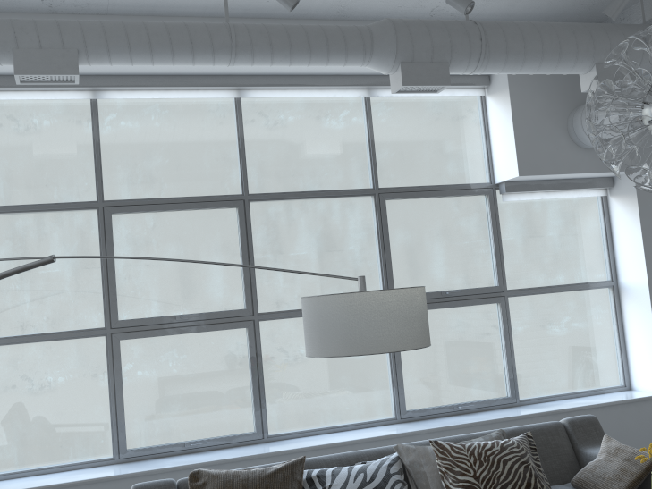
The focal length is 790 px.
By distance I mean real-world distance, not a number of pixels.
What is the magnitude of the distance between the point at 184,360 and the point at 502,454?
1652 centimetres

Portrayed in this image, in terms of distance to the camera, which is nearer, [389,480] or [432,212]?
[389,480]

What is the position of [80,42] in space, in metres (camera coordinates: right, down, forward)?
(-1.21, -0.99, 3.87)

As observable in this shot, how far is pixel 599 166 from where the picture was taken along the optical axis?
5.57m

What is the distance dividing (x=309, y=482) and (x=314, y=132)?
68.9 ft

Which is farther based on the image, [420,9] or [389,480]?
[420,9]

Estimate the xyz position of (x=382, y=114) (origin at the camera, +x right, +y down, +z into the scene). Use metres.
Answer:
(1.79, -4.13, 25.15)

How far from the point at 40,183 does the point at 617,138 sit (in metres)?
17.7

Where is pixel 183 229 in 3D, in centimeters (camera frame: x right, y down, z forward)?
(-380, -41, 2113)

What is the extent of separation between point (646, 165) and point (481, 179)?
2506 centimetres

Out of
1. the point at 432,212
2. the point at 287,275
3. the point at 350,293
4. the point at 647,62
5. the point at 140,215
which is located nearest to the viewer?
the point at 350,293

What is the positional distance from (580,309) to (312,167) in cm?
1079

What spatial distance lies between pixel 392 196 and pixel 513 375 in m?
1.52

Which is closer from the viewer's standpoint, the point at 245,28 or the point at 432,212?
the point at 245,28

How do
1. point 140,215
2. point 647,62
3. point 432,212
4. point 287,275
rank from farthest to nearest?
point 432,212 → point 287,275 → point 140,215 → point 647,62

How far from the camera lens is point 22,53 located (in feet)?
12.5

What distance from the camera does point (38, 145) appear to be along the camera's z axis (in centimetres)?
1870

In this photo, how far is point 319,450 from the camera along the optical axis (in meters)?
4.77

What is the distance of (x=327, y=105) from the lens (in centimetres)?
2448

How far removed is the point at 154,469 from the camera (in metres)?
4.46

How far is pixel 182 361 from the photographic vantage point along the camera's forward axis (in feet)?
65.1

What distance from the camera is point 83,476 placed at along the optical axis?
14.6 feet

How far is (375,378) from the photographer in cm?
2364
